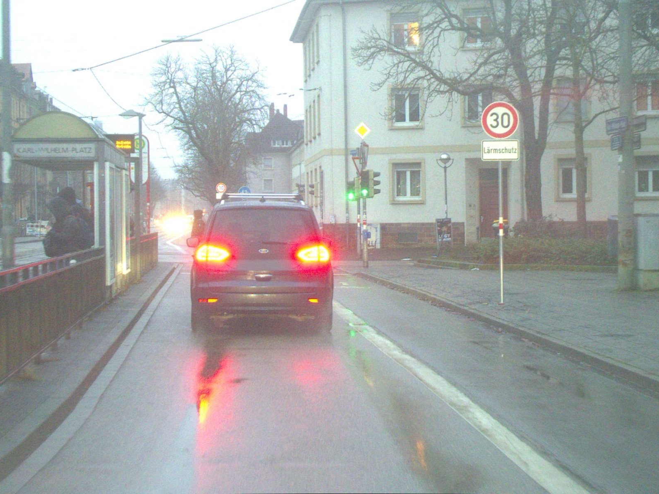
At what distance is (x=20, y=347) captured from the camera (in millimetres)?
11365

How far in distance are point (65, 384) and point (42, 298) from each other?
4.25 ft

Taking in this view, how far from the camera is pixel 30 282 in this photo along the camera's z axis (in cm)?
1220

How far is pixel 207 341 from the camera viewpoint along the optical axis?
17055mm

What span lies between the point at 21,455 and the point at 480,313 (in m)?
14.5

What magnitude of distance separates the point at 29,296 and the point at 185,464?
372 cm

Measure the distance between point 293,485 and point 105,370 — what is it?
547cm

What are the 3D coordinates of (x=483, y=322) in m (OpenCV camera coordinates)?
(2.45, 1.20, 22.48)

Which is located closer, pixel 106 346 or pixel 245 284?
pixel 106 346

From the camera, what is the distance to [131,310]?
68.5 ft

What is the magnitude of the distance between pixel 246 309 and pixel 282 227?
109 cm

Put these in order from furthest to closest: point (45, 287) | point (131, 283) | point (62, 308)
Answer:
point (131, 283) > point (62, 308) > point (45, 287)

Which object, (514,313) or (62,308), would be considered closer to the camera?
(62,308)

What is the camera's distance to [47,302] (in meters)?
13.2

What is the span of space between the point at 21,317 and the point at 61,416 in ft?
5.09

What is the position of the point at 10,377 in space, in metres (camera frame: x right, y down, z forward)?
(-2.49, 1.01, 11.05)

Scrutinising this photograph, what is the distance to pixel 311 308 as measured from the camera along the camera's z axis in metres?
17.2

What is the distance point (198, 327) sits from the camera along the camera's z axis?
58.8ft

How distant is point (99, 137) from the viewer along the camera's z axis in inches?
840

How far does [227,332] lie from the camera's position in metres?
17.6

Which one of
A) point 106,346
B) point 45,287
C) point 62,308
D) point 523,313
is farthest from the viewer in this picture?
point 523,313

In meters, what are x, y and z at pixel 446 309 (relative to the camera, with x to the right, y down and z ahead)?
(1.87, 1.00, 22.55)

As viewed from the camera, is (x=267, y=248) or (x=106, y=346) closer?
(x=106, y=346)
